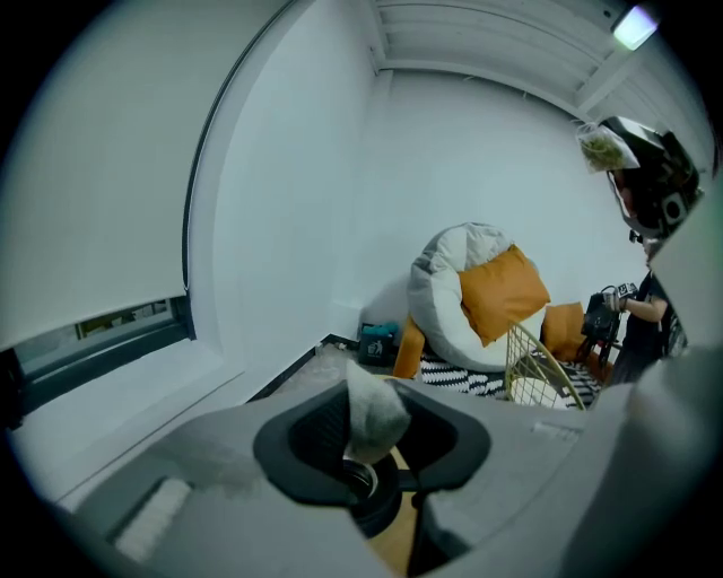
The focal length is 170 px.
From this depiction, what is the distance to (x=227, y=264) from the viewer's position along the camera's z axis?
483 millimetres

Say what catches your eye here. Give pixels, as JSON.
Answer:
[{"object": "pale tea bag", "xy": [373, 409]}]

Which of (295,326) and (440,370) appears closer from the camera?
(440,370)

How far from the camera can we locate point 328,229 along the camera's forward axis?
3.469 feet

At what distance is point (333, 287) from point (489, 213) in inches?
53.69

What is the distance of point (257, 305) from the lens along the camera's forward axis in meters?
0.650

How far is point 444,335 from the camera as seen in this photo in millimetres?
677

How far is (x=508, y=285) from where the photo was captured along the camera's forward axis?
0.714 m

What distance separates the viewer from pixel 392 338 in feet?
4.019

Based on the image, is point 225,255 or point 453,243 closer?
point 225,255

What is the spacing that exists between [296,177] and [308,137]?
0.761 ft

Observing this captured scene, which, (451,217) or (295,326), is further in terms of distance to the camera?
(451,217)

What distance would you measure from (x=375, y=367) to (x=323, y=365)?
39.7 cm

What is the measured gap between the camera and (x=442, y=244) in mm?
787

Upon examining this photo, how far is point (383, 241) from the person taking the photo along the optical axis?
1.298 metres

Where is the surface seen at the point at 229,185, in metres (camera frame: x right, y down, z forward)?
(-0.426, -0.339, 0.405)

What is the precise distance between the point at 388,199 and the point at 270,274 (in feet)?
3.371

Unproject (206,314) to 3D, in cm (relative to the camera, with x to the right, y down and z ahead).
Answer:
(-59.0, 8.3, 49.9)
